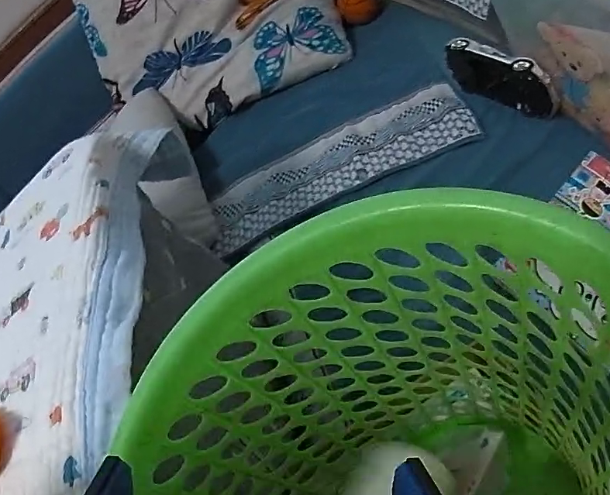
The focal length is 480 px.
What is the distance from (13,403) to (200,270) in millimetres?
242

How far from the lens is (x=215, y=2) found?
954 millimetres

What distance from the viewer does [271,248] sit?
0.222 metres

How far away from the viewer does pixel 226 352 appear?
23.0 centimetres

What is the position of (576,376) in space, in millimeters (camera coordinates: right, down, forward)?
(143, 60, 213)

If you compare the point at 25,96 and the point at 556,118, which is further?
the point at 25,96

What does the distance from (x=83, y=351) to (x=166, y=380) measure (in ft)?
0.291

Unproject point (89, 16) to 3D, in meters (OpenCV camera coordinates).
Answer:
(-0.483, -0.575, 0.961)

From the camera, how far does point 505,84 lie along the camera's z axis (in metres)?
0.602

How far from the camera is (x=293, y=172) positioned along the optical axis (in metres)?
0.779

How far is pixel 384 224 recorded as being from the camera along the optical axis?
20.9 centimetres

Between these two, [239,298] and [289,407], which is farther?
[289,407]

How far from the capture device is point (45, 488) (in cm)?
21.6

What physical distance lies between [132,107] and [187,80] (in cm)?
13.4

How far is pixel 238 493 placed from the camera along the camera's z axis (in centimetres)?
24.5

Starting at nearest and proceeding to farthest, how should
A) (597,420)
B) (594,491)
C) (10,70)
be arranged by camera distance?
(597,420) < (594,491) < (10,70)

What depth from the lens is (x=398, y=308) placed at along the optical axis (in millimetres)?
249

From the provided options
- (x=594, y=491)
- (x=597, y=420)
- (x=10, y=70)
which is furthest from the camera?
(x=10, y=70)

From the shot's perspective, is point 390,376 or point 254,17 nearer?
point 390,376

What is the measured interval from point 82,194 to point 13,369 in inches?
6.66

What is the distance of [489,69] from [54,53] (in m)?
1.002

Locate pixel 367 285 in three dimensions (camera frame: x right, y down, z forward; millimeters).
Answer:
(31, 18, 235)

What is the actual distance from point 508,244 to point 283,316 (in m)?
0.115
